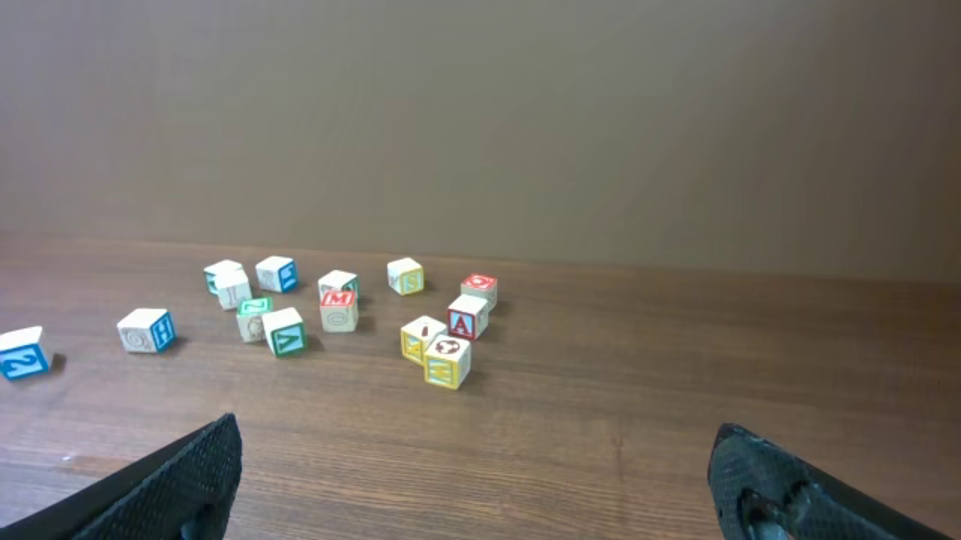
Input: Estimate the left/right move needed to align the gripper with the baseball-marked cube near [418, 332]. Write numbers in words.
Output: Left five centimetres
Input: How far would my fingertips travel in a straight line to get to the ball-marked cube near [448, 351]? Write numbers in words.
Output: Thirty-one centimetres
Input: How far must the jaws travel forward to reach the level of the baseball-marked cube near [418, 332]? Write numbers in words.
Output: Twenty-nine centimetres
